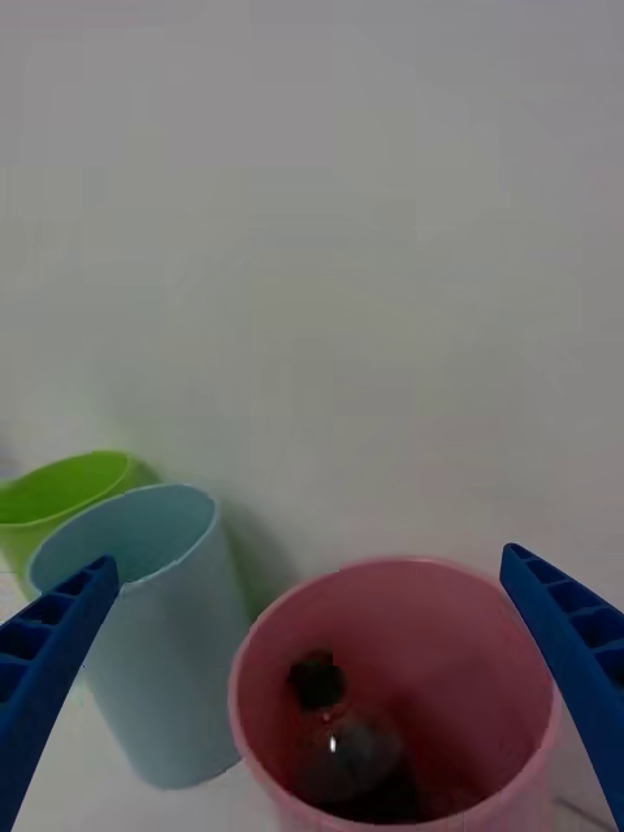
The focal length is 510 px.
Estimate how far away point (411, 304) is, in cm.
29.4
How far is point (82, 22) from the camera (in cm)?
39.0
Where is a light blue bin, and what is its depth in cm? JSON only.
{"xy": [154, 625], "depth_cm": 38.6}
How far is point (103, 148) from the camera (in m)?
0.42
